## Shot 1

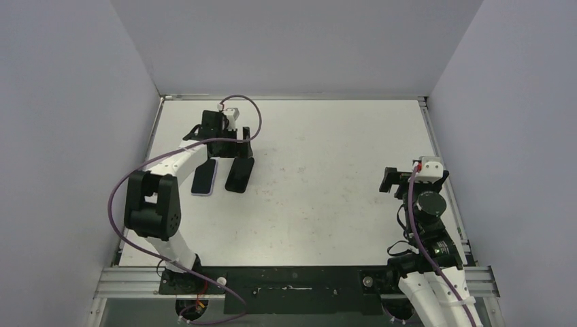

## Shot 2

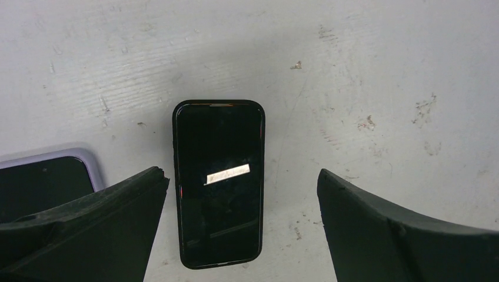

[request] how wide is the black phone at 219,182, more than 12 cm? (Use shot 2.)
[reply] no
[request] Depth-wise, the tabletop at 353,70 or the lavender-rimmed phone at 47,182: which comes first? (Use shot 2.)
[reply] The lavender-rimmed phone is nearer the lens.
